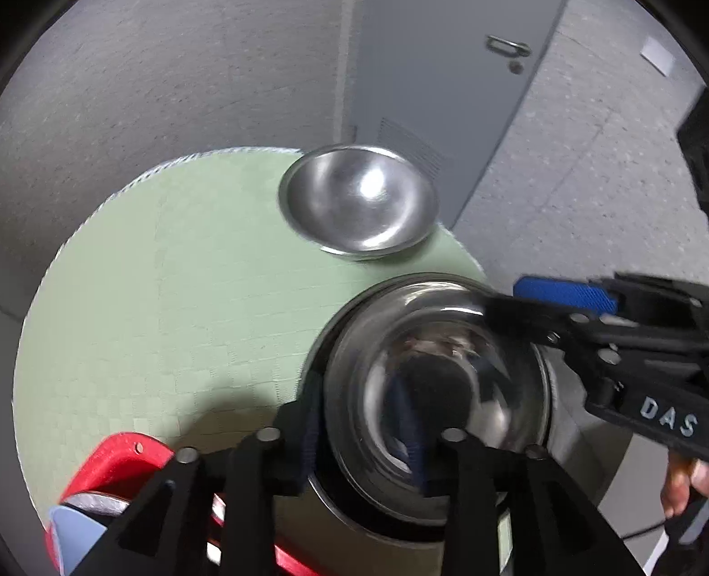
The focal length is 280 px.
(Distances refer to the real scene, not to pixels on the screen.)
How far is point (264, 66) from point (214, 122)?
316 mm

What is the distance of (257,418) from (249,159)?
0.888 ft

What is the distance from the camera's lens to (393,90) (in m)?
1.13

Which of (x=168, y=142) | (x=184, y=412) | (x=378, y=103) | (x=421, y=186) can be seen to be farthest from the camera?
(x=378, y=103)

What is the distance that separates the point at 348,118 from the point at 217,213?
1.45 metres

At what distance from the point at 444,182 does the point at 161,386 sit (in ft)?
4.42

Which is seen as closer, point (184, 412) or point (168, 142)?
point (184, 412)

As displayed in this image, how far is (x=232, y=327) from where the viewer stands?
0.737 ft

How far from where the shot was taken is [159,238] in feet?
0.82

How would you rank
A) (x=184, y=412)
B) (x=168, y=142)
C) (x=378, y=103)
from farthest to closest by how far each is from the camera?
(x=378, y=103)
(x=168, y=142)
(x=184, y=412)

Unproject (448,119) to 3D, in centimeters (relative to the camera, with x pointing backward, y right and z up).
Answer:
(-101.9, 40.0, 72.3)

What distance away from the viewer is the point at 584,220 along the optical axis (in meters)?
0.73

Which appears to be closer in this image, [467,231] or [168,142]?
[168,142]

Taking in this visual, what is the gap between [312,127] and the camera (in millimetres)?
1319

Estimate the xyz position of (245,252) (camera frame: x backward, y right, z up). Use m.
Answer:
(-0.250, -0.100, 0.033)

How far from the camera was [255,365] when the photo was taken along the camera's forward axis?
0.21 meters

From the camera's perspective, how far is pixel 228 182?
0.28 meters

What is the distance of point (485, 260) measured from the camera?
1.26 metres

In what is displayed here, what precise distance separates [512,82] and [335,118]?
96.3 centimetres

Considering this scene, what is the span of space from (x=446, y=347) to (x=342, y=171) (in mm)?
189

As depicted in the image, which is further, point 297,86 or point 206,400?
point 297,86

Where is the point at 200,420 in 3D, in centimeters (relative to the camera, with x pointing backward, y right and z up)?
(-19.3, -12.7, -10.9)

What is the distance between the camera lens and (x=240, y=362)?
0.21m
